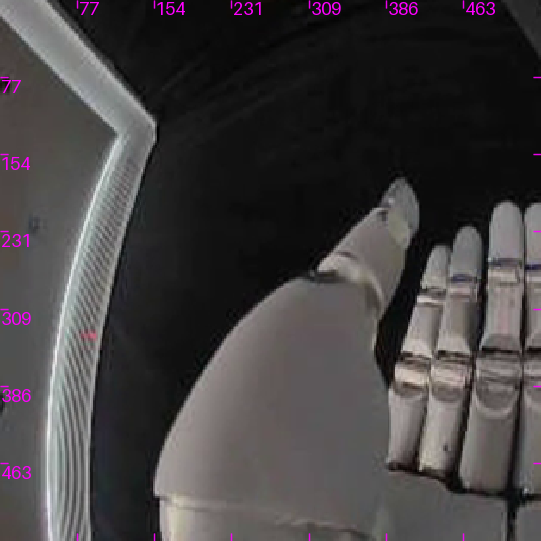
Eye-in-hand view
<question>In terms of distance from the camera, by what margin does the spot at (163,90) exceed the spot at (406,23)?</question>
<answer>0.756 meters.</answer>
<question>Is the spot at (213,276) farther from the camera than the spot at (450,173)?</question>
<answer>Yes.</answer>
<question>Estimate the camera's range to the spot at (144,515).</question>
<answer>0.840 meters.</answer>
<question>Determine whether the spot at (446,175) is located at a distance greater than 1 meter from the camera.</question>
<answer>No.</answer>
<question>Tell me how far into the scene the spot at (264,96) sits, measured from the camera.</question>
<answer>1.064 meters.</answer>
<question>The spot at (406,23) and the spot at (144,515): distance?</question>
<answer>1.690 meters.</answer>
